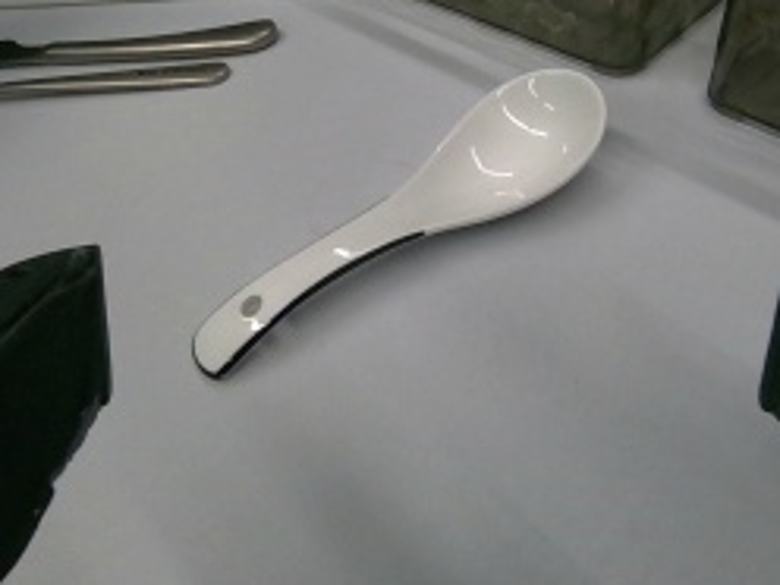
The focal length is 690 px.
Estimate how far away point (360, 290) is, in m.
0.188
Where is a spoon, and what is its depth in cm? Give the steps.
Pixel: (438, 193)
Edge pixels: (197, 358), (600, 90)
Span in pixels = √((600 − 197)² + (358 − 90)²) = 484 px
True span ≈ 13.3 cm
Distance from the camera = focal length × true span ÷ span in pixels = 690 × 13.3 ÷ 484 = 19.0 cm
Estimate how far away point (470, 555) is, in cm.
13.6
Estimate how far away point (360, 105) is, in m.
0.247
